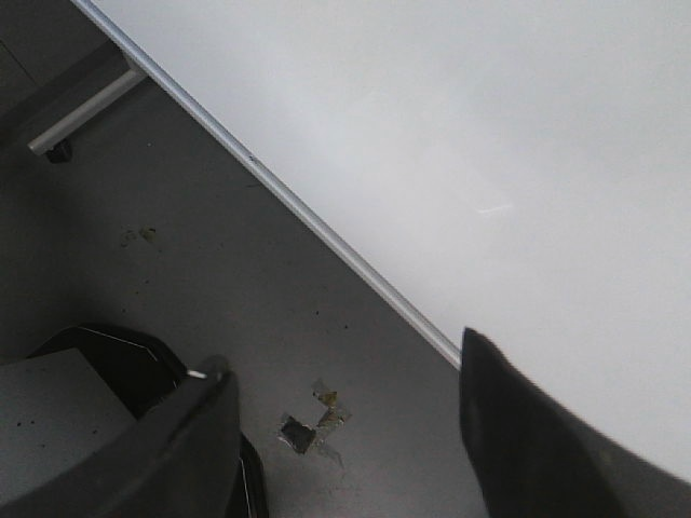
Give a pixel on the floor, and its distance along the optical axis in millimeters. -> (216, 280), 1126 millimeters
